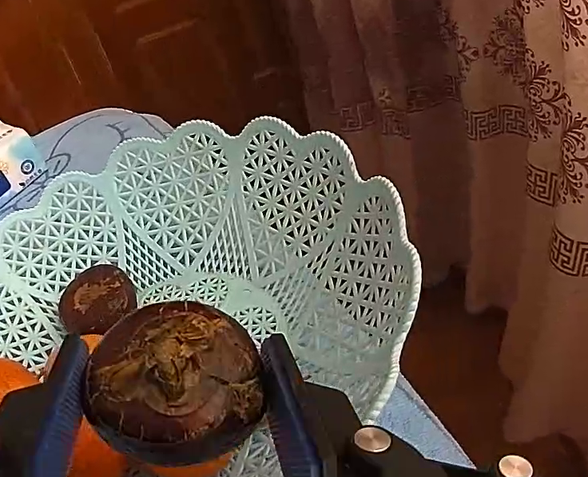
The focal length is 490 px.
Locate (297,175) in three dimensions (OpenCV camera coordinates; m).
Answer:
(0.002, -0.029, 0.229)

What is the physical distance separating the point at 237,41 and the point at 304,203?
963 millimetres

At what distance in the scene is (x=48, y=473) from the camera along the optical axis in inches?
2.87

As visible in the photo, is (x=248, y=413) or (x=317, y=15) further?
(x=317, y=15)

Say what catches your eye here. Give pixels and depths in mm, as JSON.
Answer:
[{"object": "dark brown fruit", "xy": [176, 381], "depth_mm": 98}, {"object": "pale green lattice basket", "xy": [279, 213], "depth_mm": 239}]

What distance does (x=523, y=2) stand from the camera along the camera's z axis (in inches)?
18.21

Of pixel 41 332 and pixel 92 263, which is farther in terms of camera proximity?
pixel 92 263

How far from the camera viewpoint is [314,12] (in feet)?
2.358

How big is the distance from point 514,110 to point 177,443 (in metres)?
0.752

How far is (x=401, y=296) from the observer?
0.516 ft

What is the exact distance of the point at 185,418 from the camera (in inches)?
3.84

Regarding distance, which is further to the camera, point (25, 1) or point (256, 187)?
point (25, 1)

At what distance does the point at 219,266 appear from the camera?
9.93 inches

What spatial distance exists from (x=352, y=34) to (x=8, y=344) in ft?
2.167

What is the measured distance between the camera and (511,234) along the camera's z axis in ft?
2.719

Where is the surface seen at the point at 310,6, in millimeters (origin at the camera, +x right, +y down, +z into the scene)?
(42, -371, 737)

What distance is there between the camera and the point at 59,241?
24.6 cm
